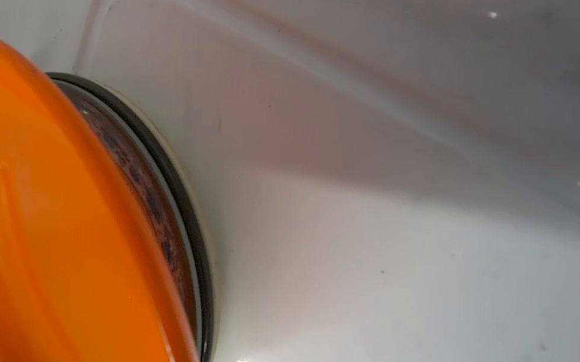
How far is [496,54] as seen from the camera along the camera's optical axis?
0.371 ft

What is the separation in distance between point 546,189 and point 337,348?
0.073 m

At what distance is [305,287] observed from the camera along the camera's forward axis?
0.466ft

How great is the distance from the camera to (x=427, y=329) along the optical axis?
0.131 meters

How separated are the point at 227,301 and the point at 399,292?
6.1 centimetres

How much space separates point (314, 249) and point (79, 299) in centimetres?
8.3

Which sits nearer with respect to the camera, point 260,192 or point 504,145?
point 504,145

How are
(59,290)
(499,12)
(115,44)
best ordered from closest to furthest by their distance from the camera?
1. (499,12)
2. (59,290)
3. (115,44)

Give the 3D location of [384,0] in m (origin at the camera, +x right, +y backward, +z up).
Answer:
(0.024, -0.118, 0.046)

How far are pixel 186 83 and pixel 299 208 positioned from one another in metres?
0.059

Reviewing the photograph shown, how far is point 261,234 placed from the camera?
0.472ft

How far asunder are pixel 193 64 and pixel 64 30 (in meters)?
0.063

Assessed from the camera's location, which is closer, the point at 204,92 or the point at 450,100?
the point at 450,100

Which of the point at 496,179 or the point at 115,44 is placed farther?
the point at 115,44

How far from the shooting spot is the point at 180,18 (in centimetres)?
14.1

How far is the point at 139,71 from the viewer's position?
5.92 inches

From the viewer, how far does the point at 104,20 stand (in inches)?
5.97

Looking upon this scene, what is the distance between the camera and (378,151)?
0.128 metres

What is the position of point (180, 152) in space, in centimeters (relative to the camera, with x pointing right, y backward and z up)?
(-4.3, -15.0, 1.0)

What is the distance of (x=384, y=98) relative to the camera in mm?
125

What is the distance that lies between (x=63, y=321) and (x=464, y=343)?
13.0cm

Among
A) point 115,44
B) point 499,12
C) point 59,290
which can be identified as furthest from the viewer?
point 115,44

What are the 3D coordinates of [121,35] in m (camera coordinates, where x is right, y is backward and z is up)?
(-0.068, -0.151, 0.055)
